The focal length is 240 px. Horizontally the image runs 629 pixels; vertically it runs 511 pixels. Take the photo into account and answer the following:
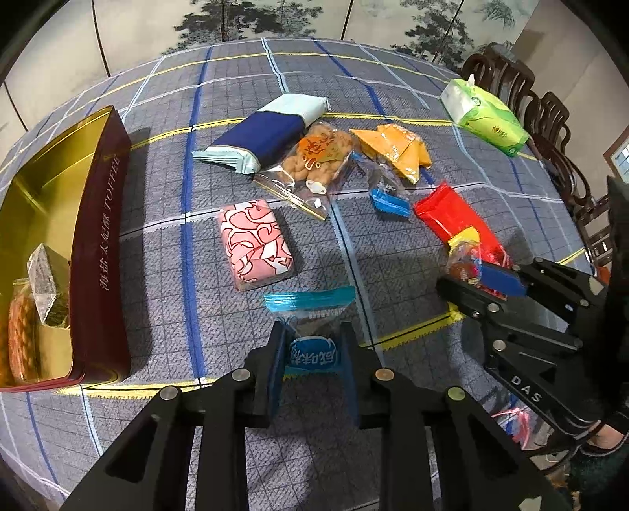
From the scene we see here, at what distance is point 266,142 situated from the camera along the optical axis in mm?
154

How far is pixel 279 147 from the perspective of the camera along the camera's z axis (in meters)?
0.160

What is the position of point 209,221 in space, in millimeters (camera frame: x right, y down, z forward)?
(-70, -31, 151)

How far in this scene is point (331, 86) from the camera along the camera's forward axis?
239 millimetres

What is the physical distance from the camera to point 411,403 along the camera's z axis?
0.200 feet

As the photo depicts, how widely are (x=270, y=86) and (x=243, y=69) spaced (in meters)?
0.077

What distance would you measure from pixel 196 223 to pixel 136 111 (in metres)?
0.219

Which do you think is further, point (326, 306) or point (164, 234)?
point (164, 234)

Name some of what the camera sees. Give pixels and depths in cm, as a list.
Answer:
- blue-sealed snack packet (311, 315): 11.0 cm
- worktop (393, 79): 29.2 cm

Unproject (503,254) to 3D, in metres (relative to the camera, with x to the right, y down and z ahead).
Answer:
(0.171, -0.012, 0.169)

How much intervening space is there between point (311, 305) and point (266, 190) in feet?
0.305

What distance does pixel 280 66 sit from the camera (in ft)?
0.843

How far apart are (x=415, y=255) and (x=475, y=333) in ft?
0.257

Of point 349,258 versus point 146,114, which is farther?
point 146,114

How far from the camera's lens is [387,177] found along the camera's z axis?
15.3cm

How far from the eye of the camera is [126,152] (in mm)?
159

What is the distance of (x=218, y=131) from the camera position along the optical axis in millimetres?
185

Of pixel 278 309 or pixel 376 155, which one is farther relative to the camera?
pixel 376 155
